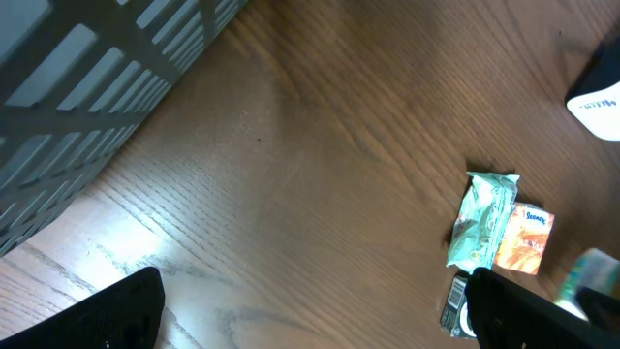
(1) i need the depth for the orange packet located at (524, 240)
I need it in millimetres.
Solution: 349
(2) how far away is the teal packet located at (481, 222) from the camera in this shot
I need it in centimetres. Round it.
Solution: 33
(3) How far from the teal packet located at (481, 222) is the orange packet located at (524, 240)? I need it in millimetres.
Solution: 65
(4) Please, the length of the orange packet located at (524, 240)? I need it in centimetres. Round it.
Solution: 8
